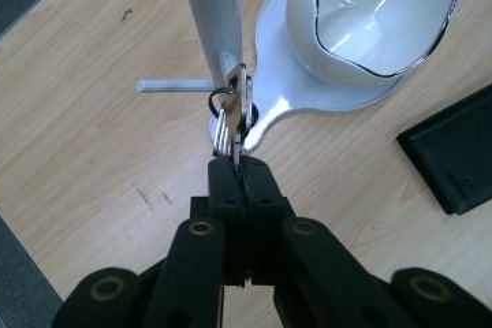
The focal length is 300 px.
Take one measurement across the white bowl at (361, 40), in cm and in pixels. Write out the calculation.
Actual size ≈ 11.9 cm
Edges: (291, 43), (438, 43)
Size in the image = 438 − 291 = 147 px
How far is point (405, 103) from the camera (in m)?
0.31
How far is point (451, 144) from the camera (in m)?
0.29
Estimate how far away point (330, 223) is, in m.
0.31
